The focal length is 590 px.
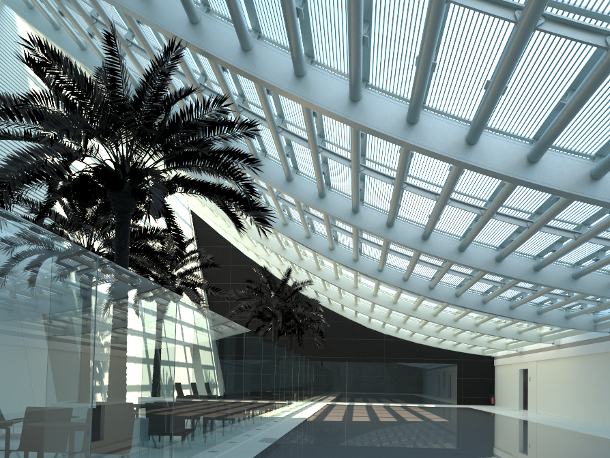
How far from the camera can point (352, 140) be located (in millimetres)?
11275

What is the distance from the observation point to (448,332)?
32.4 metres

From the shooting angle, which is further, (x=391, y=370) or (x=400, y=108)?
(x=391, y=370)

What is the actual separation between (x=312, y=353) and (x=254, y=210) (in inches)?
1200

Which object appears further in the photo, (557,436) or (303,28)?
(557,436)

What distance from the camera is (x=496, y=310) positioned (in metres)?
20.6

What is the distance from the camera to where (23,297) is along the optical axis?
5.03m

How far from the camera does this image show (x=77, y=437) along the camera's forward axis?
5758 mm

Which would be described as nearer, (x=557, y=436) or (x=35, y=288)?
(x=35, y=288)

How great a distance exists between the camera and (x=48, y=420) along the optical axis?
525 centimetres

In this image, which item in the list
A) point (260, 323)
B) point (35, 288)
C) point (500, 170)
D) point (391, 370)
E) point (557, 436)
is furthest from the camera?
point (260, 323)

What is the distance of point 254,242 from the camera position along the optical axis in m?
34.1

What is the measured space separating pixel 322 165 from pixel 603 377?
1426 centimetres

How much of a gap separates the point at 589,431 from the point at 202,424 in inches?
515

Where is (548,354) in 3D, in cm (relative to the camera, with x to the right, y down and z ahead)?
(1149, 582, 2735)

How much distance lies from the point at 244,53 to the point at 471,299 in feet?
44.8

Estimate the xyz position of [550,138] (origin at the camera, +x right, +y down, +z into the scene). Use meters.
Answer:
(3.34, -1.19, 8.45)

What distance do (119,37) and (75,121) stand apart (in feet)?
17.6

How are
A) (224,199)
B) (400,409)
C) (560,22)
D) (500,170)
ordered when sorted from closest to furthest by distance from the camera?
1. (560,22)
2. (500,170)
3. (224,199)
4. (400,409)

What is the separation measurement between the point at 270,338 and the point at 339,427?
75.0 ft

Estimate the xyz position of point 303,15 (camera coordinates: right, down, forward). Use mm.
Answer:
(-18, -2773, 8653)

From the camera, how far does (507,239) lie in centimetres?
1441

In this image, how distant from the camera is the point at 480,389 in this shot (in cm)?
3769
